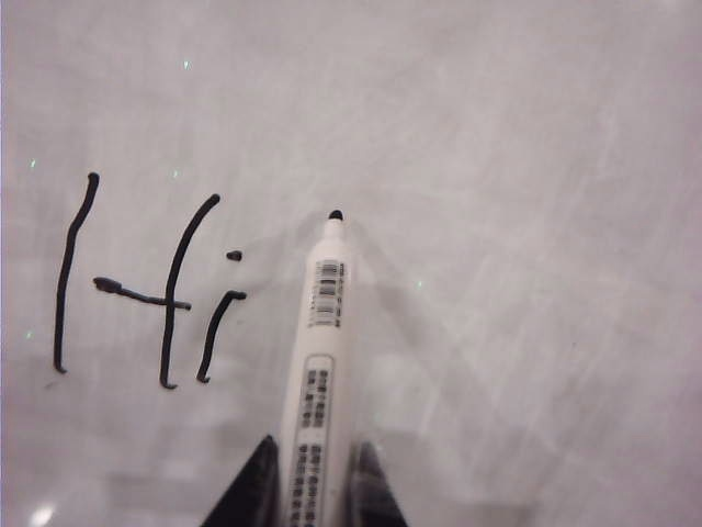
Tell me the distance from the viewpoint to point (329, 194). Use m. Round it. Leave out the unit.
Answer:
0.17
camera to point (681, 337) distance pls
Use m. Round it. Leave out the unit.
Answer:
0.18
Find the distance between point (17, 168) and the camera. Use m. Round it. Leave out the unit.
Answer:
0.17
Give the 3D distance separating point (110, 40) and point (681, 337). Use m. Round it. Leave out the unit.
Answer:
0.22
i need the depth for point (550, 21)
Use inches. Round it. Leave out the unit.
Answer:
6
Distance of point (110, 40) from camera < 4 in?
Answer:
nope
